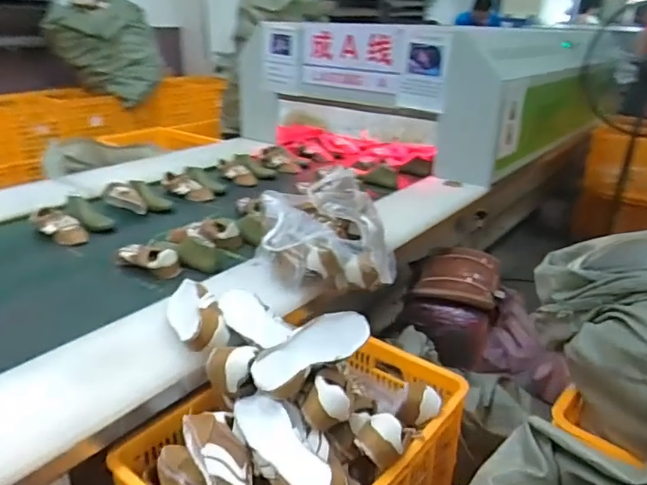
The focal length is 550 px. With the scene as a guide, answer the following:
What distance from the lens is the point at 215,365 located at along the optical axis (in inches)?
36.87

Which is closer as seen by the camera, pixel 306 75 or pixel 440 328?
pixel 440 328

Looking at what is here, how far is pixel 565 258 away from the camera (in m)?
1.113

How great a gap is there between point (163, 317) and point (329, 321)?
394 millimetres

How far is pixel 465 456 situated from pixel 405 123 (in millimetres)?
1433

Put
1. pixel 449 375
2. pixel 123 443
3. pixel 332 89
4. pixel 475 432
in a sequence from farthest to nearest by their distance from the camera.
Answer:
1. pixel 332 89
2. pixel 475 432
3. pixel 449 375
4. pixel 123 443

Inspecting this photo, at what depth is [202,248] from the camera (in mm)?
1481

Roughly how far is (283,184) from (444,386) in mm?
1349

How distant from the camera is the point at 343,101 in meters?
2.409

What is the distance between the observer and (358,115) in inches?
94.30

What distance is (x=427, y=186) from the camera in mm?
2063

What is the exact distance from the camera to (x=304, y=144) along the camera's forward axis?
2.657m

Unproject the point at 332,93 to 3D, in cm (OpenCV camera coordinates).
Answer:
(3.9, -66.1, 242.5)

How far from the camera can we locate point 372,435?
3.053 feet

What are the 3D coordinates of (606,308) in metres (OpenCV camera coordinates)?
(0.481, 0.112, 0.902)

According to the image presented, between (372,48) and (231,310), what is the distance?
146.7 cm

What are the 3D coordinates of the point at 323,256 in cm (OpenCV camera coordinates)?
(0.1, 3.1, 124.7)

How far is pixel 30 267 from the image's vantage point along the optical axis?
5.301ft

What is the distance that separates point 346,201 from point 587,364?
26.84 inches

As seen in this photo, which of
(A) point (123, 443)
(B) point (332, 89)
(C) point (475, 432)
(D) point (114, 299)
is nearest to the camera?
(A) point (123, 443)

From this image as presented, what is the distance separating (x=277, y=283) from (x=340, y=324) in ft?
1.067

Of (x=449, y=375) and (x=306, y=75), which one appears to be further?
(x=306, y=75)

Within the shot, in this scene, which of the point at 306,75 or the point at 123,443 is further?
the point at 306,75
